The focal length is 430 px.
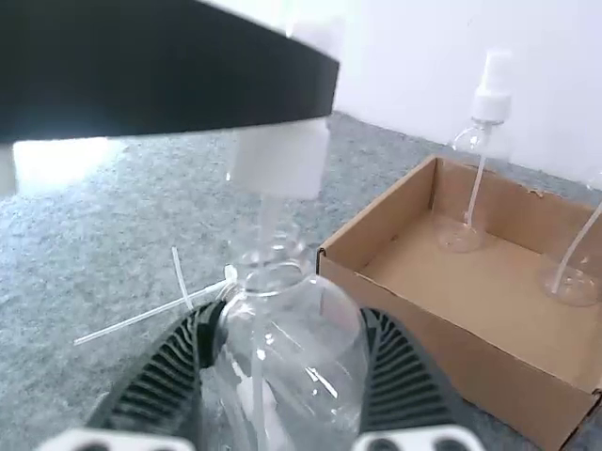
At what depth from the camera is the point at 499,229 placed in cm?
32.3

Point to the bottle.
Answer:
(287, 343)

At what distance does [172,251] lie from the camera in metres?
0.336

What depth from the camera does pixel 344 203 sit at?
379mm

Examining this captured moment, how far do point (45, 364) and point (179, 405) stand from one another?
8.78 inches

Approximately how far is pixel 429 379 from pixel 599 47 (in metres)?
0.375

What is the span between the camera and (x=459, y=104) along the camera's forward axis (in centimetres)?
42.7

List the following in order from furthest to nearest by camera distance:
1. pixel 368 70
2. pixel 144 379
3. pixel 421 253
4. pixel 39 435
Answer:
pixel 368 70, pixel 421 253, pixel 39 435, pixel 144 379

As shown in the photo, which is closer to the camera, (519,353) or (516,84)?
(519,353)

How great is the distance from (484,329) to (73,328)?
266 mm

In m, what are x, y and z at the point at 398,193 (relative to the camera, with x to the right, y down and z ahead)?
(0.073, -0.022, 0.305)

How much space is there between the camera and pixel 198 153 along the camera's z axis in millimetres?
453

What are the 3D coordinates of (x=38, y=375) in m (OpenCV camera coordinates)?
(-0.156, 0.092, 0.257)

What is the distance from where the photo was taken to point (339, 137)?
475 millimetres

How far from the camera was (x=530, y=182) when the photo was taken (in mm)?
403

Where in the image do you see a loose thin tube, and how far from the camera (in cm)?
(142, 315), 28.9 cm

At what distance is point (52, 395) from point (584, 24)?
18.10 inches

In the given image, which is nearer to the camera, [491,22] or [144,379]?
[144,379]

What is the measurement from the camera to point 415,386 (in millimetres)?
85
